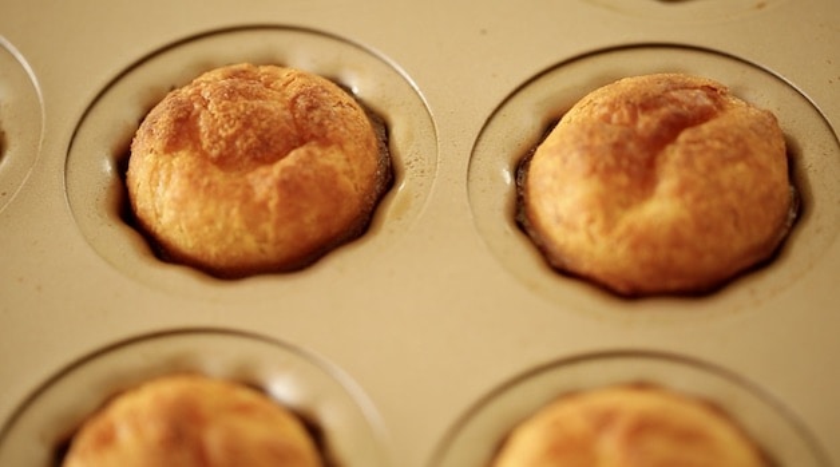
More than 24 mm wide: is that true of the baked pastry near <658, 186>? Yes
